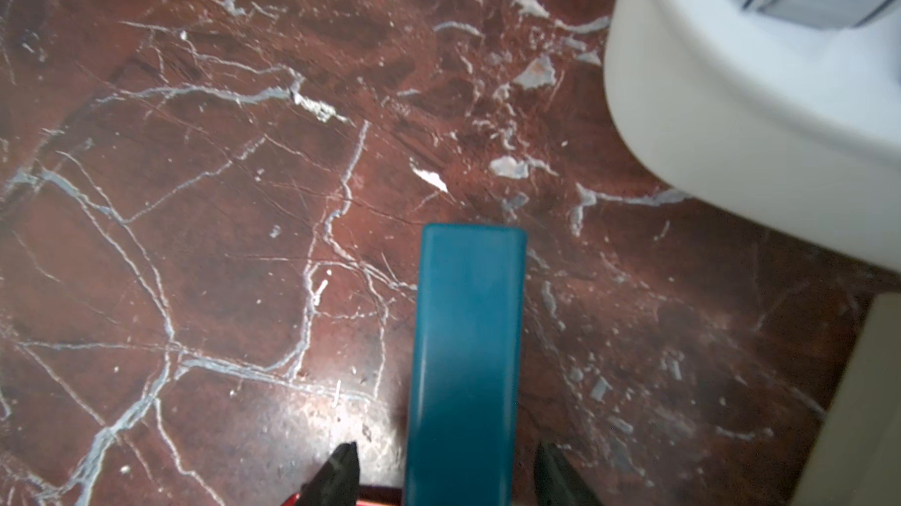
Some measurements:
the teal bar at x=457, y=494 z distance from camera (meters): 0.082
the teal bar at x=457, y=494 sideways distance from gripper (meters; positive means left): -0.003
